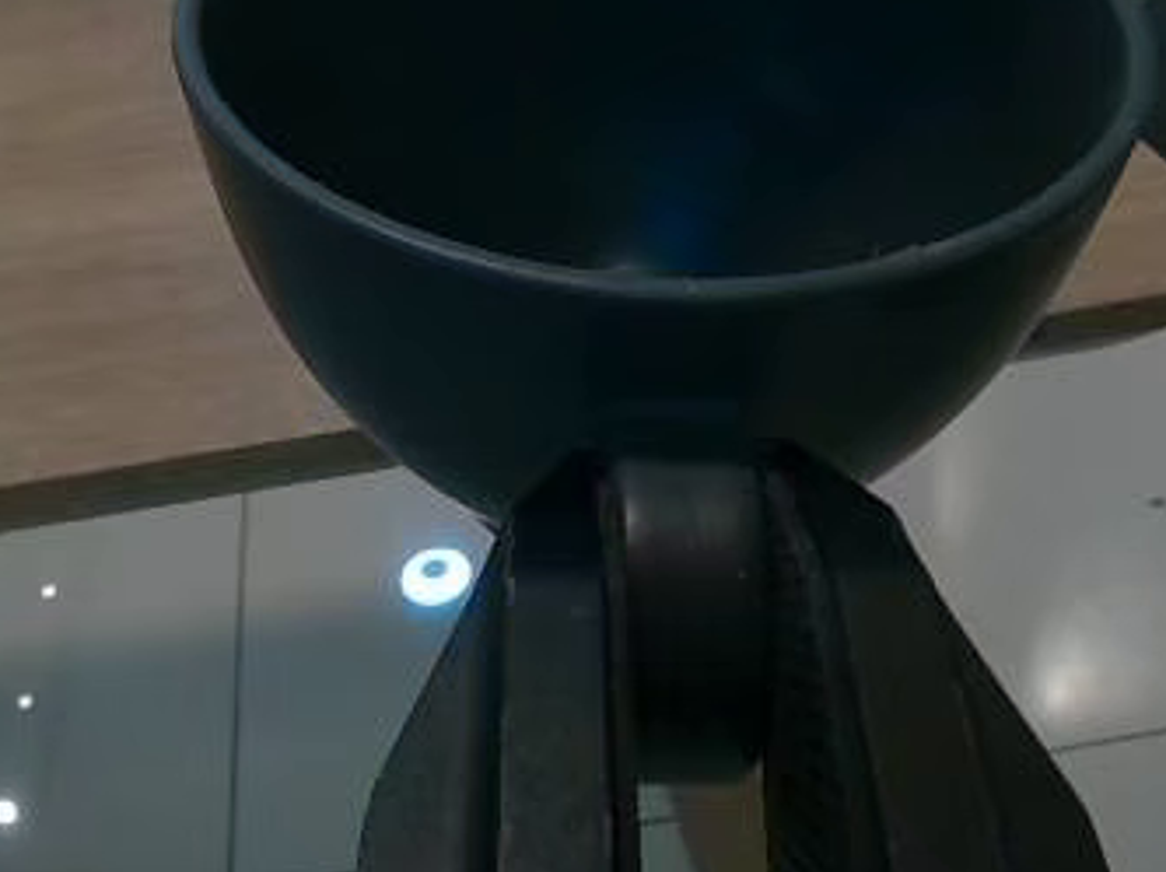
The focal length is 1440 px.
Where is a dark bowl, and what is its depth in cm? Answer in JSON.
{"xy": [660, 131], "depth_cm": 17.4}
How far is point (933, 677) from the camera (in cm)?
8.0
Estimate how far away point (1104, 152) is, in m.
0.107
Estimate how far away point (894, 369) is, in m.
0.105
